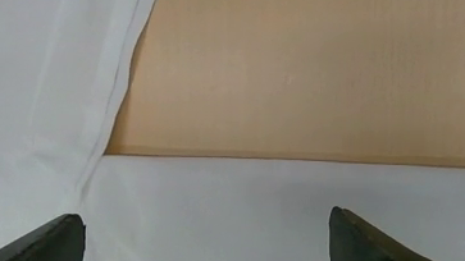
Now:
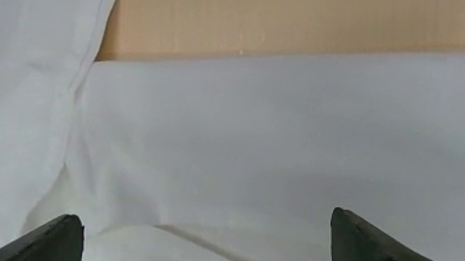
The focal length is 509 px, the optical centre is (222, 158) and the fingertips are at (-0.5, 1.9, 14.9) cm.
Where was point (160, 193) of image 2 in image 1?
out of view
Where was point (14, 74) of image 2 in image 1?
[23, 163]
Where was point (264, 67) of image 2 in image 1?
[273, 169]
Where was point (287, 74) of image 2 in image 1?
[296, 178]
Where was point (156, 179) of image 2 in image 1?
out of view
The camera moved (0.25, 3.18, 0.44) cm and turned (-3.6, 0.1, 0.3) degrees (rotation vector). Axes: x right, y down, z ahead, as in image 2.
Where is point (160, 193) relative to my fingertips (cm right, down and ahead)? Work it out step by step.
Same point in image 1: out of view, so can't triangulate
Depth by eye ≈ 24.5 cm
Right of the camera = (x - centre x) · depth / focal length = (160 - 222) · 24.5 / 509 = -3.0 cm
Down from the camera = (y - centre y) · depth / focal length = (193 - 158) · 24.5 / 509 = 1.7 cm
From the fingertips = (right, down, depth) - fingertips = (-3.0, 1.7, 24.5) - (-0.5, 1.9, 14.9) = (-2.5, -0.2, 9.6) cm
If I closed now, would that point be between the fingertips? no
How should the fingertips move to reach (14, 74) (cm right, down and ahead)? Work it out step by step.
Same point in image 1: (23, 163)
Lens distortion: small
Without the rotation = (23, 163) rotated by (3.6, -0.1, -0.3) degrees = (22, 132)
Parallax in y = 132 - 74 = 58 px
Pixels from centre = 132 - 158 = -26 px
Depth = (focal length · move down - pixels from centre · move ahead) / parallax = (509 · 3.18 - (-26) · 0.44) / 58 = (1618.62 - (-11.44)) / 58 = 1630.06 / 58 = 28.1 cm
Right of the camera = (x - centre x) · depth / focal length = (14 - 222) · 28.1 / 509 = -11.5 cm
Down from the camera = (y - centre y) · depth / focal length = (74 - 158) · 28.1 / 509 = -4.6 cm
From the fingertips = (right, down, depth) - fingertips = (-11.5, -4.6, 28.1) - (-0.5, 1.9, 14.9) = (-11.0, -6.5, 13.2) cm
If I closed now, would that point be between the fingertips? no
